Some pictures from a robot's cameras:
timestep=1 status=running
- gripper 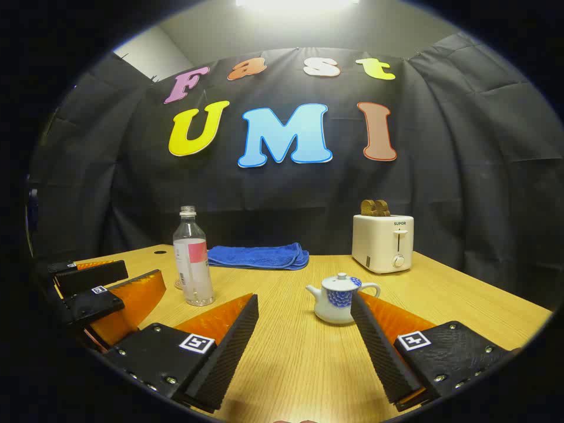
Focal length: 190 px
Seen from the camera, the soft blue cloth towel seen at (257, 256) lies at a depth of 56.2 centimeters.
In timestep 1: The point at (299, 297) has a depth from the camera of 33.0 centimeters.
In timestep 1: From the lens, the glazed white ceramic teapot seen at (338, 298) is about 22.0 centimeters away.
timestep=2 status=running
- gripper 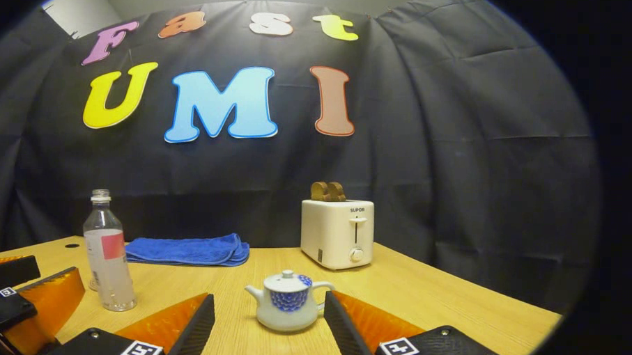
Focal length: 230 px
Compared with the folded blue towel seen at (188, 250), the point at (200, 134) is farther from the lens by 14.3 centimeters.
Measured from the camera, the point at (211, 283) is 33.5 centimeters away.
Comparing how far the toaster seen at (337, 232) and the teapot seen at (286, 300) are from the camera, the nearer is the teapot.
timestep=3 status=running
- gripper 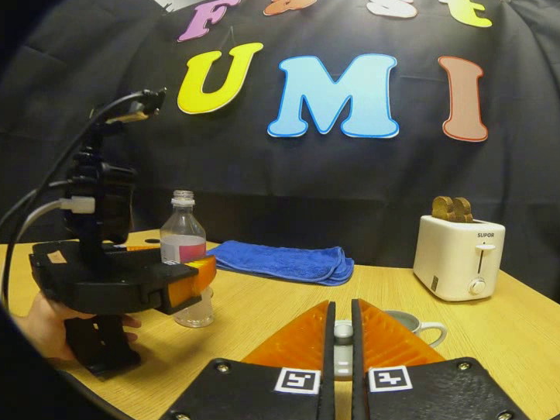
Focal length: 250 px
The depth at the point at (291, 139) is 62.6 centimeters.
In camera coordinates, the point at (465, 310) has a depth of 29.3 centimeters.
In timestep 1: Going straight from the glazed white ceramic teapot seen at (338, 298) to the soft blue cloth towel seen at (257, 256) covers 37.5 centimeters.
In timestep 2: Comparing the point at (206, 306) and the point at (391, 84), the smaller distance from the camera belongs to the point at (206, 306).
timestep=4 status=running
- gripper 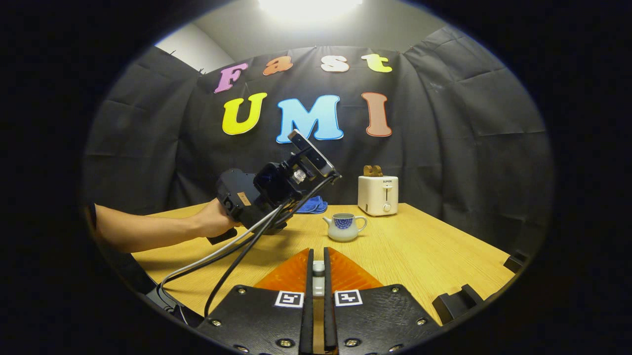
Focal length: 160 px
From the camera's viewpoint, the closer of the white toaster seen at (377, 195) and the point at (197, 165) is the white toaster seen at (377, 195).
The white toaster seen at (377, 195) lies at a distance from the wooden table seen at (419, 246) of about 28.5 centimeters.
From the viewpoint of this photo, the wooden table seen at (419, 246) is 26.5 centimeters away.
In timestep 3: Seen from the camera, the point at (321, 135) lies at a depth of 60.1 centimeters.
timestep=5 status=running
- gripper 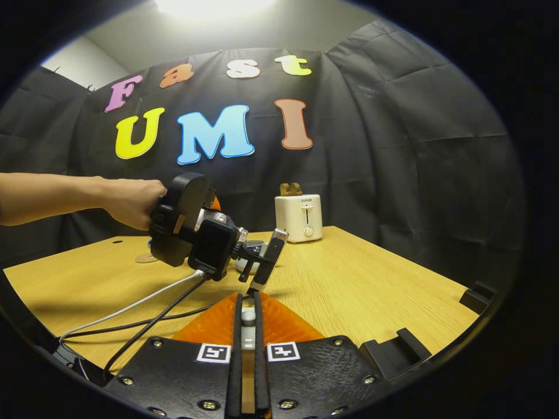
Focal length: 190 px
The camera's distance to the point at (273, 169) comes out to 78.4 centimeters.
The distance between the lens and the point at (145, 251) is 48.8 centimeters.
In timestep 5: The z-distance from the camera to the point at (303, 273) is 34.3 centimeters.
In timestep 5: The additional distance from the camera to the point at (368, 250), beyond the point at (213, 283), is 12.4 centimeters.
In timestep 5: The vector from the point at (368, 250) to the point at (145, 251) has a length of 68.5 centimeters.
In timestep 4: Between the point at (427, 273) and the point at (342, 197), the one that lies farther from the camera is the point at (342, 197).
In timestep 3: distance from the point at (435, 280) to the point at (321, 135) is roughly 47.3 centimeters
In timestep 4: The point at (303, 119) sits 76.7 centimeters from the camera.
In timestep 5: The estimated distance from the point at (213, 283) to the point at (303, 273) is 17.7 centimeters.
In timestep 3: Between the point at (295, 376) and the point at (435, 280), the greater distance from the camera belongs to the point at (435, 280).
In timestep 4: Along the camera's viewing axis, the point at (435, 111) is 59.9 centimeters out.
